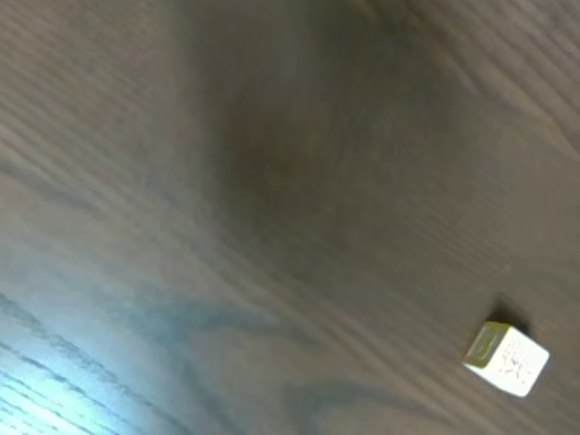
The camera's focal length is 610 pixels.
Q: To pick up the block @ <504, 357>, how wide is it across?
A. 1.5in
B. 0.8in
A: A
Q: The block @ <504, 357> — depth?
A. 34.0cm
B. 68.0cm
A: A
